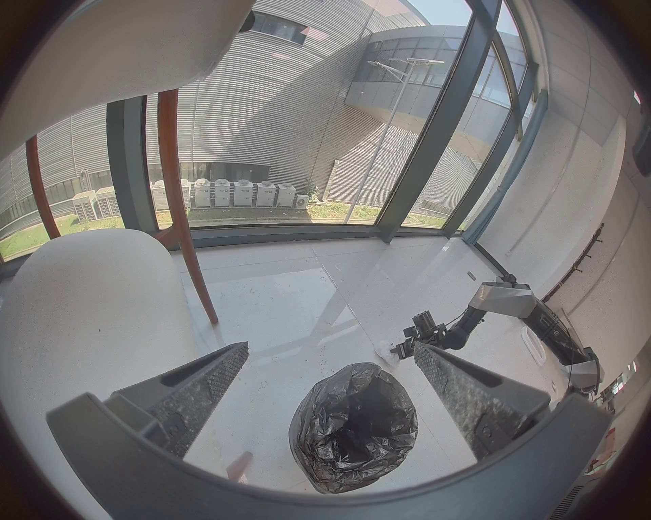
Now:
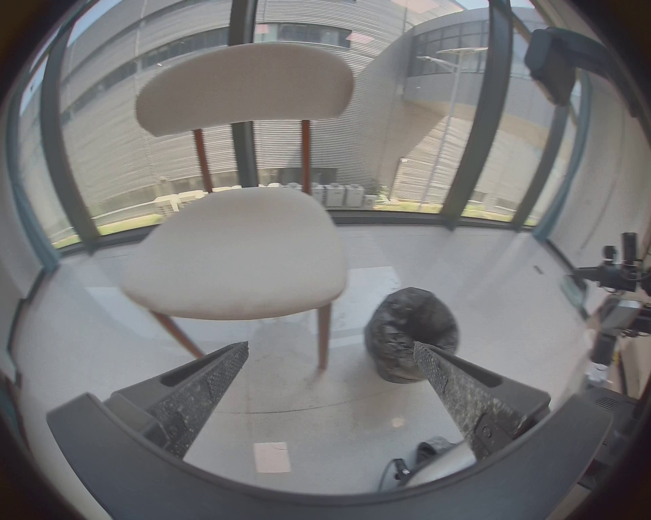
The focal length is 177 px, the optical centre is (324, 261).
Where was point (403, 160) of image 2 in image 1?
[337, 162]
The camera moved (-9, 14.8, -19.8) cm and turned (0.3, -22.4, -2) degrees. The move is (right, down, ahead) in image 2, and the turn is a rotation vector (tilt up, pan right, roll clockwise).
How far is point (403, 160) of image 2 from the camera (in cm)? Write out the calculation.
In image 1: (337, 162)
Lens distortion: too large to triangulate
Estimated depth ≈ 97.6 cm
